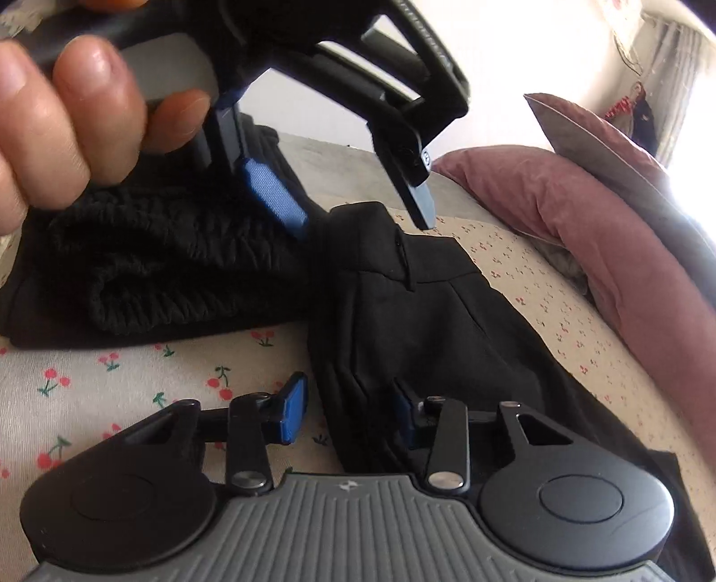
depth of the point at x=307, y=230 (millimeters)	188
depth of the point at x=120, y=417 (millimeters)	111
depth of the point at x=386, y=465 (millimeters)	119
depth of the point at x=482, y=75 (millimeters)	1094
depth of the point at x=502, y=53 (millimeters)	1022
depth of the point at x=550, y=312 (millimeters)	358
